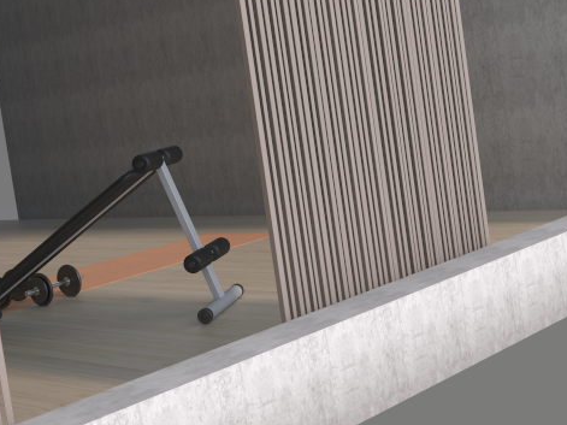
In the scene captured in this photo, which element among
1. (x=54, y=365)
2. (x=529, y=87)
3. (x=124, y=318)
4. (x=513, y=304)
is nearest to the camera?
(x=513, y=304)

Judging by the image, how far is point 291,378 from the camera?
2969 mm

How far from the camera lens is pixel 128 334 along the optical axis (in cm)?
461

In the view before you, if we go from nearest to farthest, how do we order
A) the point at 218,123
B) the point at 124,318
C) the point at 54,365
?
the point at 54,365, the point at 124,318, the point at 218,123

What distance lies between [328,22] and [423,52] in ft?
1.65

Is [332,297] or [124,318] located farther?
[124,318]

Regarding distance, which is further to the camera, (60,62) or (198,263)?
(60,62)

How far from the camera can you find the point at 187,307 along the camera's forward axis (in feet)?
16.4

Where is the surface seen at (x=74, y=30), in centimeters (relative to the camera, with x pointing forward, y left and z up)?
(924, 181, 157)

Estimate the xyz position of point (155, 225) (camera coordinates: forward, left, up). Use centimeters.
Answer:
(832, 98, -10)

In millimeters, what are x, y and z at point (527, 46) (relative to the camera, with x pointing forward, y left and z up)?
(6141, -1427, 969)

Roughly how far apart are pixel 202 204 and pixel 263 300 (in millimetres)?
3638

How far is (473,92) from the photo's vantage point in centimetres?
647

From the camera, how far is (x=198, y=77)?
27.0ft

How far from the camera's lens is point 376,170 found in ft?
11.7

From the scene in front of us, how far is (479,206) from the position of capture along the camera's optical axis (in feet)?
13.0

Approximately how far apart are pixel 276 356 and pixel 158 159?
1.91 meters

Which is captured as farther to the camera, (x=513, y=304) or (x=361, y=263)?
(x=513, y=304)

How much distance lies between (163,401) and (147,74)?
6.25 metres

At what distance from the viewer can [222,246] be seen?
4865 millimetres

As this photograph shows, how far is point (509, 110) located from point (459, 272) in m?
2.98

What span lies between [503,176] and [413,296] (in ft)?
10.7

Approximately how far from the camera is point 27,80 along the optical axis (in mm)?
9892
